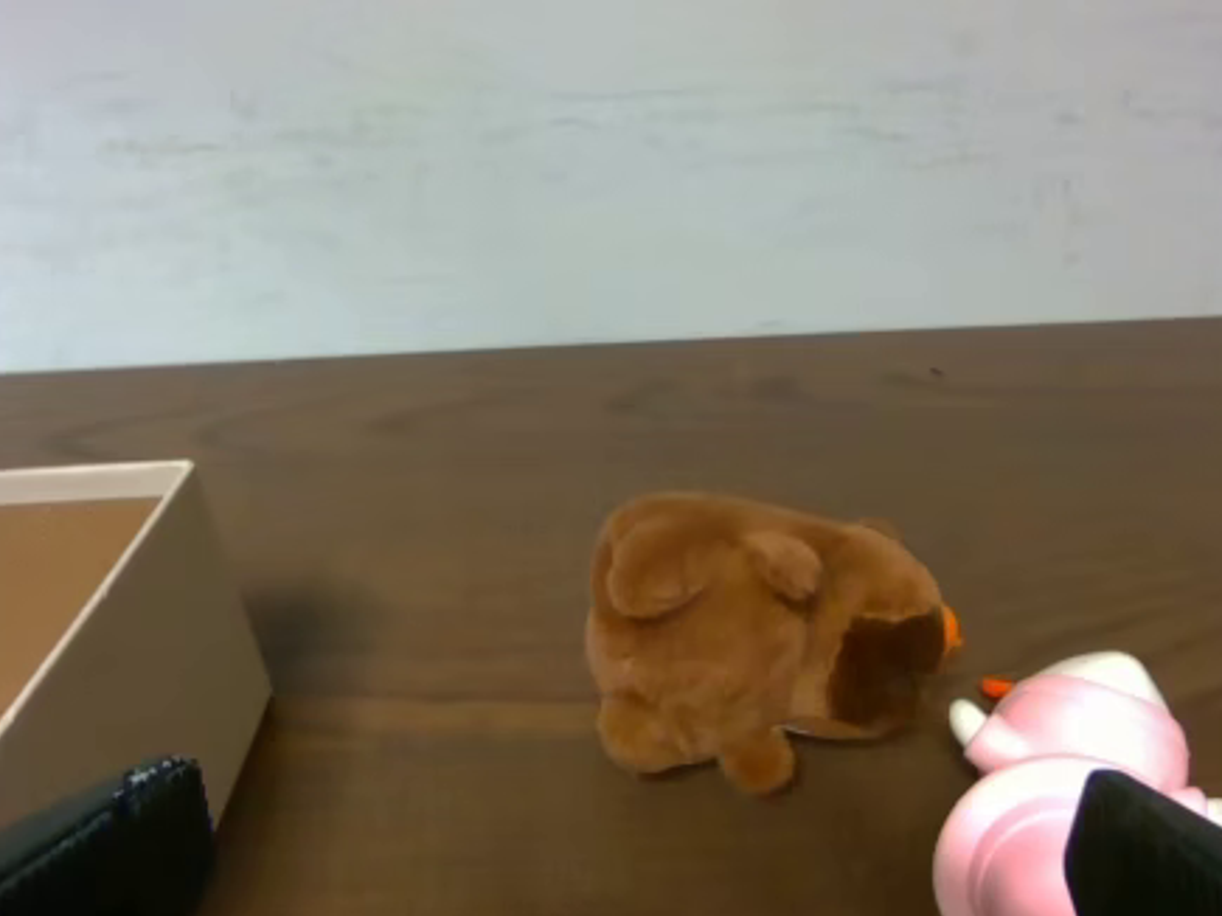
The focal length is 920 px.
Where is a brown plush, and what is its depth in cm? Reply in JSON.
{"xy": [754, 636], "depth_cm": 27.4}
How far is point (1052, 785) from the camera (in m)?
0.22
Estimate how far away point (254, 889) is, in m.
0.27
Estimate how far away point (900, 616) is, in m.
0.28
